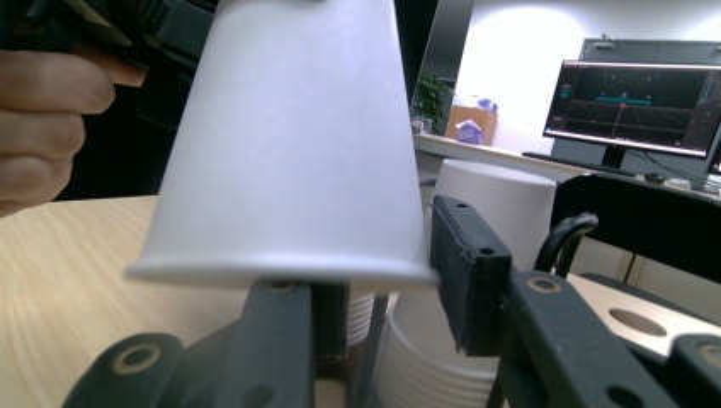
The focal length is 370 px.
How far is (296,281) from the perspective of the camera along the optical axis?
6.4cm

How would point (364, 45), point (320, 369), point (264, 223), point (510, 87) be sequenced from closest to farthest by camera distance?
1. point (264, 223)
2. point (364, 45)
3. point (320, 369)
4. point (510, 87)

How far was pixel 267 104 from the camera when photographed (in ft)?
0.289

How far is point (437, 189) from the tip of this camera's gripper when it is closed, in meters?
0.077

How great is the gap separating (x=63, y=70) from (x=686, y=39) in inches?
160.89

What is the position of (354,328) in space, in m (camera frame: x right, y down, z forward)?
(-0.003, 0.081, 0.238)

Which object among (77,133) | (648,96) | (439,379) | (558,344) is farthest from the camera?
(648,96)

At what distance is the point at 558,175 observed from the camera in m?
1.394

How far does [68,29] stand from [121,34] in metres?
0.020

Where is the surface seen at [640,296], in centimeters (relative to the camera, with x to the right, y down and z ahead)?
(81.1, 27.0, 106.0)

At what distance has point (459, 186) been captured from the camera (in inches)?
6.56

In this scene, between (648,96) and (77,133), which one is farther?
(648,96)

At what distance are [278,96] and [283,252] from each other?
0.043 m

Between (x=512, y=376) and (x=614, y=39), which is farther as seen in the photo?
(x=614, y=39)

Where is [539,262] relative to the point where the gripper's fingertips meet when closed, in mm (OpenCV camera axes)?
(63, 17, 34)

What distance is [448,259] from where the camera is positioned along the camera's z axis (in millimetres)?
88

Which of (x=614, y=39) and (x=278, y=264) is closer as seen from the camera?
(x=278, y=264)

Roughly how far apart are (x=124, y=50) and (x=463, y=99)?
4.222 meters

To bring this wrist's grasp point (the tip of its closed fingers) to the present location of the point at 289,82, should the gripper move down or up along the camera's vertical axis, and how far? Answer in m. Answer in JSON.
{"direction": "up", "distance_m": 0.036}

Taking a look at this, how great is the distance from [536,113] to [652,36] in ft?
3.346

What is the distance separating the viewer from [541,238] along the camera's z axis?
16.5 centimetres

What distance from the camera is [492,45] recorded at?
3823 millimetres

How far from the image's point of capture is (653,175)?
53.71 inches

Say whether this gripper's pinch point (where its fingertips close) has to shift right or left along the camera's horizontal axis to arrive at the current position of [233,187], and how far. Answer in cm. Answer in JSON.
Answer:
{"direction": "left", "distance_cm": 3.7}

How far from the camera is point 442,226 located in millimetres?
93

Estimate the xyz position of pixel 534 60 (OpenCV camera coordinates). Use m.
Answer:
(1.705, -1.397, 3.584)

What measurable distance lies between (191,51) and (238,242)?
101 millimetres
